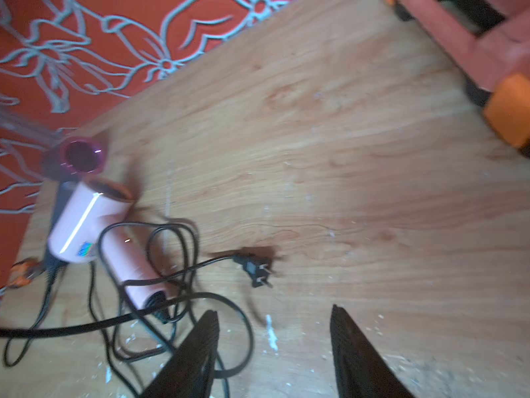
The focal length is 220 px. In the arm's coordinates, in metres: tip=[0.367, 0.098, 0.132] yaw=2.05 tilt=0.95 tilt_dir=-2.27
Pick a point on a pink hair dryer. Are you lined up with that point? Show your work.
Pink hair dryer: pixel (100, 202)
Going straight down, the gripper lands at: (340, 306)
Offset right in the picture ≈ -0.322 m
Offset up in the picture ≈ 0.119 m
Picture right, in the arm's axes = (cos(yaw), sin(yaw)) = (cos(2.05), sin(2.05)) = (-0.461, 0.887)
Picture up, in the arm's axes = (-sin(yaw), cos(yaw)) = (-0.887, -0.461)
Move = offset right × picture right + offset up × picture up = -0.322 × (-0.461, 0.887) + 0.119 × (-0.887, -0.461) = (0.043, -0.340) m
Goal = tip + move = (0.367, 0.098) + (0.043, -0.340) = (0.410, -0.242) m
Distance to move = √(0.043² + (-0.340)²) = 0.343 m
Lined up (within 0.02 m)? 0.343 ≥ 0.02, so no
